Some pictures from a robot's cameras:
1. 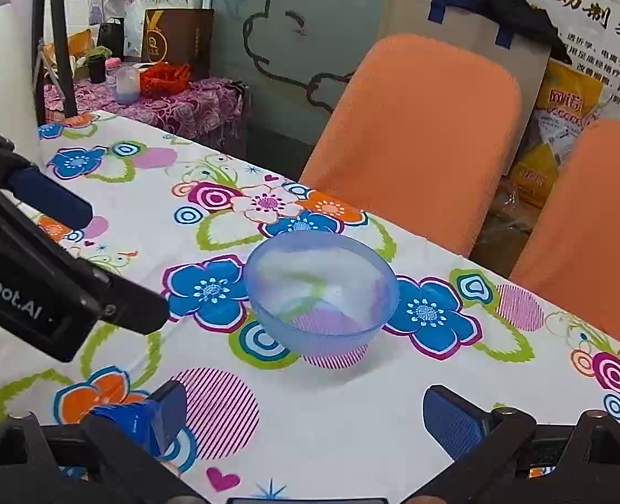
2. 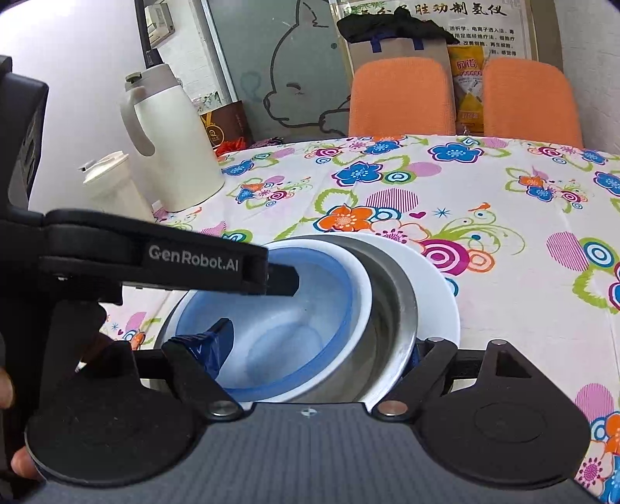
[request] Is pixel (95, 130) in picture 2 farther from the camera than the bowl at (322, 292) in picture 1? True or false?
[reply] true
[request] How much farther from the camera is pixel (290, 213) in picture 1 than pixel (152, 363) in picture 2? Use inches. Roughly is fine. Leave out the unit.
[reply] 12
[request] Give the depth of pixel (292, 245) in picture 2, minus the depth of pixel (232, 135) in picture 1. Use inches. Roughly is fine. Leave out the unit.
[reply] -53
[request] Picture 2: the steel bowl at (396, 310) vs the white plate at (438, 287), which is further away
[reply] white plate
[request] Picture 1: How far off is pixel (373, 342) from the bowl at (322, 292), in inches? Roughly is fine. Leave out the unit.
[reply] 2
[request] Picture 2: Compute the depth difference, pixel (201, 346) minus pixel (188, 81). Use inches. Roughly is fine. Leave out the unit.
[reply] -62
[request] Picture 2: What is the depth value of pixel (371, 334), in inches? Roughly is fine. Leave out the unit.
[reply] 4
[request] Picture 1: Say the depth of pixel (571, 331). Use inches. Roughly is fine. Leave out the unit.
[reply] 13
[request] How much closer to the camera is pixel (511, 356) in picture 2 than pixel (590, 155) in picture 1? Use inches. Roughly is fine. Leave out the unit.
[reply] 22
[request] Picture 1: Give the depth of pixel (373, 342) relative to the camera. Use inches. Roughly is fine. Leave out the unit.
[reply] 11
